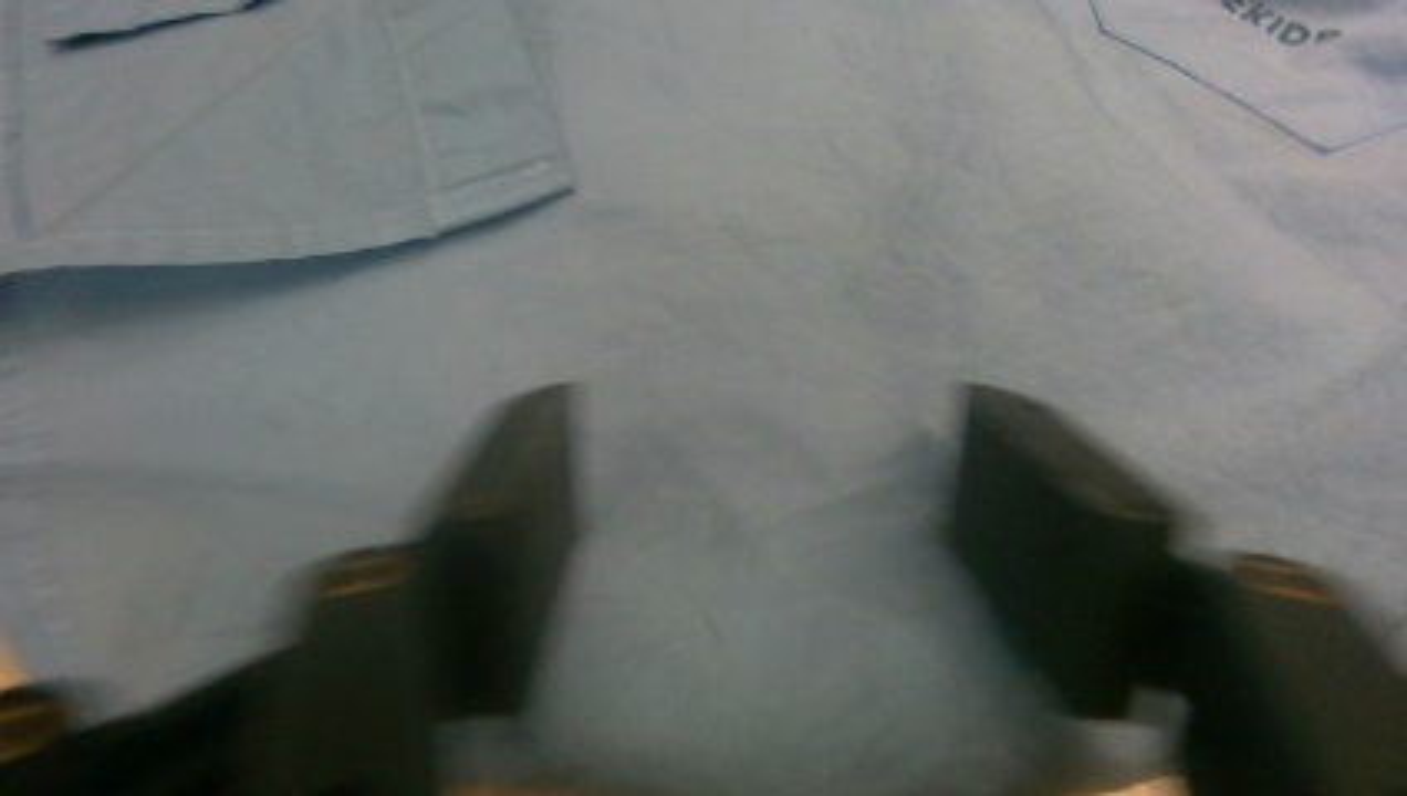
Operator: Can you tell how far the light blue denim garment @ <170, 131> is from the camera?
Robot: Roughly 14.4 cm
